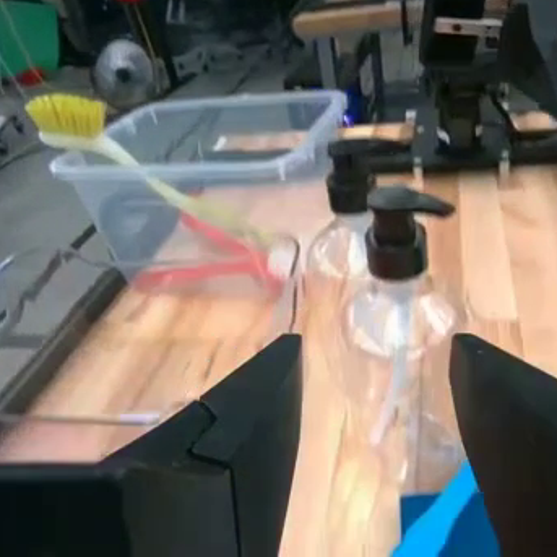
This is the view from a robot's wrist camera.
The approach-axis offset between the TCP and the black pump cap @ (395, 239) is fourteen centimetres.
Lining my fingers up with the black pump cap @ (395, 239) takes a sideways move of two centimetres right.
